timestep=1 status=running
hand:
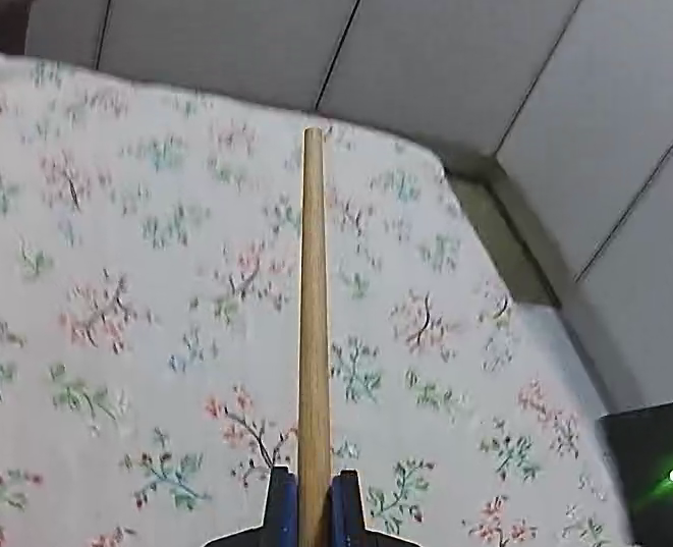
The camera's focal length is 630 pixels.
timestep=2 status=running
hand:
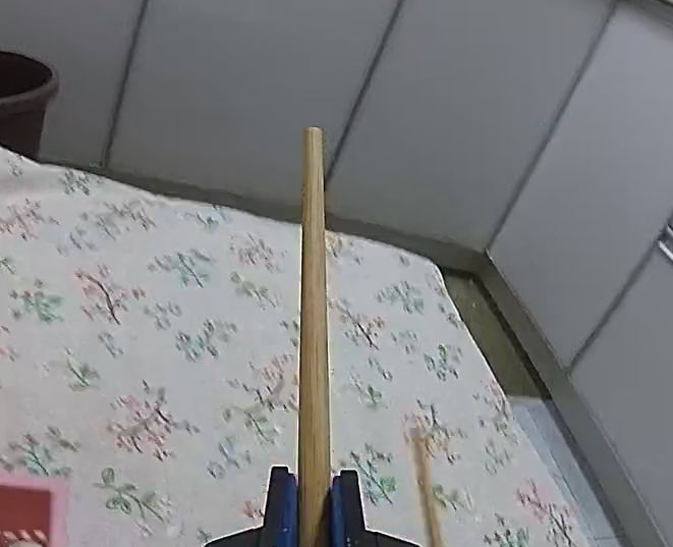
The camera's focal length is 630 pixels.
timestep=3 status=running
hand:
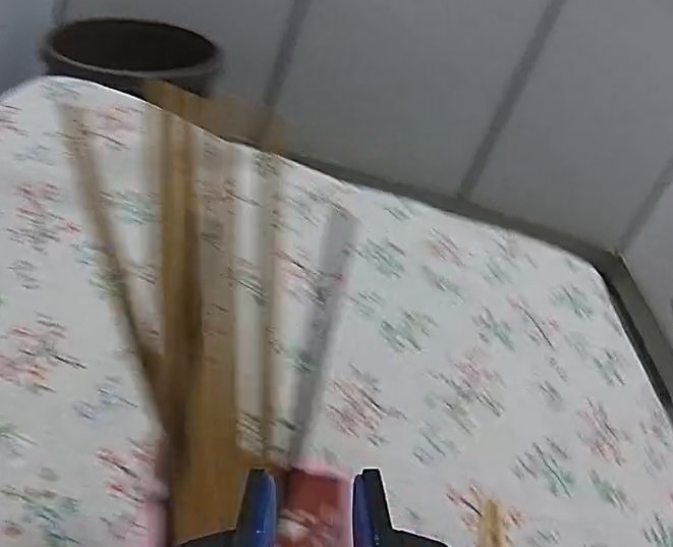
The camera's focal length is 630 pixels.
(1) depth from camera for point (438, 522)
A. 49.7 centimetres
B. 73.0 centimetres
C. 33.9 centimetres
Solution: C. 33.9 centimetres
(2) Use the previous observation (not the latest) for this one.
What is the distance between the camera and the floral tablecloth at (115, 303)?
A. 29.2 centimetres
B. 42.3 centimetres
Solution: B. 42.3 centimetres
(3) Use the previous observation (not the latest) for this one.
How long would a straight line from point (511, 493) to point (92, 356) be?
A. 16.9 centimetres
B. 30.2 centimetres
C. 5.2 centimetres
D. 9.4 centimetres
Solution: B. 30.2 centimetres
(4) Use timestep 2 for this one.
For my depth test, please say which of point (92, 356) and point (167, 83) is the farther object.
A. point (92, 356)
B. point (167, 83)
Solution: B. point (167, 83)
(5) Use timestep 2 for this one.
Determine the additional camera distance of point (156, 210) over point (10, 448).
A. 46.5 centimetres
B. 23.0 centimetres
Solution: B. 23.0 centimetres
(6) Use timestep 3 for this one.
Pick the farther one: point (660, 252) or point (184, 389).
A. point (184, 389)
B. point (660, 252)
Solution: B. point (660, 252)
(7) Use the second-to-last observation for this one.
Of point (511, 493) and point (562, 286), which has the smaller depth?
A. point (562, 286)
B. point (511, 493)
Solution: B. point (511, 493)
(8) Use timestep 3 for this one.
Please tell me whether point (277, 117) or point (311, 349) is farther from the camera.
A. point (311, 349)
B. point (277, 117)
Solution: B. point (277, 117)
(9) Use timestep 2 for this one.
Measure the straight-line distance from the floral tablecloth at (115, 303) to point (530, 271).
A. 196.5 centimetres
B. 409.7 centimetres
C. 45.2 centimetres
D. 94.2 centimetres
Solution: D. 94.2 centimetres
